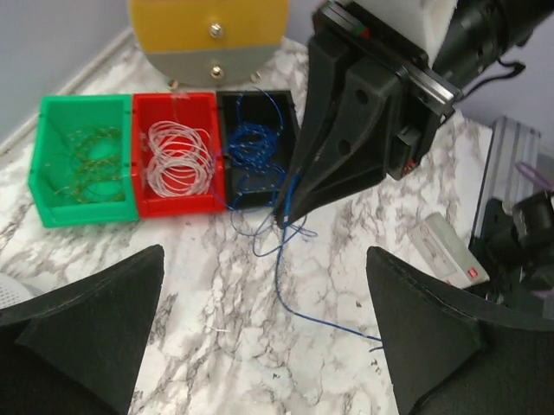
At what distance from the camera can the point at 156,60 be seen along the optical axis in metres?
0.53

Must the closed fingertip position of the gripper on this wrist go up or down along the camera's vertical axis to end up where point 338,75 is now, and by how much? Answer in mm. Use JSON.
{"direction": "up", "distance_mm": 84}

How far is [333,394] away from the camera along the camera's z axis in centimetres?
43.7

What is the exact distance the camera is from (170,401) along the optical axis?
1.339ft

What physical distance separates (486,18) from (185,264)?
0.43 meters

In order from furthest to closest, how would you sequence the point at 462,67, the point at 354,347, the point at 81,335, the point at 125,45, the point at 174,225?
1. the point at 125,45
2. the point at 174,225
3. the point at 354,347
4. the point at 462,67
5. the point at 81,335

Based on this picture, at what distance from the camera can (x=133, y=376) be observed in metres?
0.12

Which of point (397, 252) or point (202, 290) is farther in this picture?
point (397, 252)

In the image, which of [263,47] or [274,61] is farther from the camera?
[274,61]

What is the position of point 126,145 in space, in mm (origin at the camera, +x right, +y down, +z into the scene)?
(-207, -89, 457)

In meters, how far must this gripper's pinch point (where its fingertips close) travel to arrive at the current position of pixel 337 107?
0.09

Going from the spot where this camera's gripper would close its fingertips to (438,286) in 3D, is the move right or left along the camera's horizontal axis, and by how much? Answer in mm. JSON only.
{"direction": "right", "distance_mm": 52}

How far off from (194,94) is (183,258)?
24.5 centimetres

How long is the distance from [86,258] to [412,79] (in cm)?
47.0

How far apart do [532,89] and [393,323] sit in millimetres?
713

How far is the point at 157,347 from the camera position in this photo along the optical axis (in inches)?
16.95

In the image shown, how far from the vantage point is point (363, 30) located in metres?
0.15

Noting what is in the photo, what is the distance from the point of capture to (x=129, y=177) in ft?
1.44

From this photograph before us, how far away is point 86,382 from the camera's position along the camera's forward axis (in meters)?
0.09

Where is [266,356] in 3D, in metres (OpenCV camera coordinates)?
(-0.018, 0.191, 0.444)

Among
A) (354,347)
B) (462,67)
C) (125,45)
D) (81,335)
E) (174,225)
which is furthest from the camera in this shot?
(125,45)

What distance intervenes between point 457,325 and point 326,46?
5.24 inches

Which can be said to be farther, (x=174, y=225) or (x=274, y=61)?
(x=274, y=61)

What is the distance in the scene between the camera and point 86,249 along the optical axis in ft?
1.54

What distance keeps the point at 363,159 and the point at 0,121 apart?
1.880 feet

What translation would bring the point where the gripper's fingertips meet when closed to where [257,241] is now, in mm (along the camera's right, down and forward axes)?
(-27, 26, 361)

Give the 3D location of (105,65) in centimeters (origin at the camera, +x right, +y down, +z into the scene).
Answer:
(-32.0, -26.9, 61.6)
